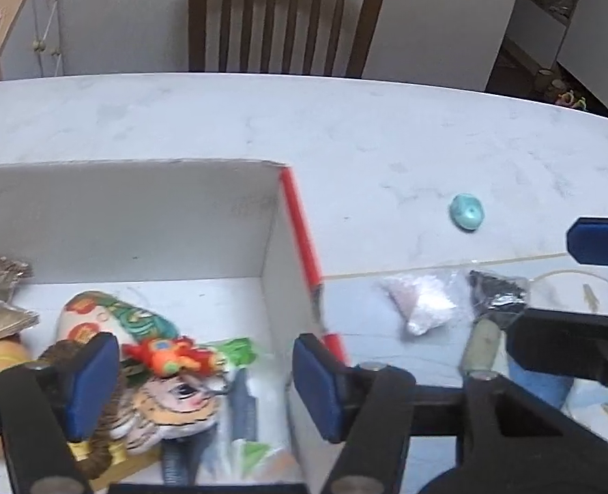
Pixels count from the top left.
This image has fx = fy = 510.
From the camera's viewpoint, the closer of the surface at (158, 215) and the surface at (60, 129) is the surface at (158, 215).
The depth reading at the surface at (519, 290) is 39.2 cm.
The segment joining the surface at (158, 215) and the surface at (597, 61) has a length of 268.8 cm.
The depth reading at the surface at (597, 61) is 221.7 cm.
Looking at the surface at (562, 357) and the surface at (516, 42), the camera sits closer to the surface at (562, 357).
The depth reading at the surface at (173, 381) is 25.1 cm.
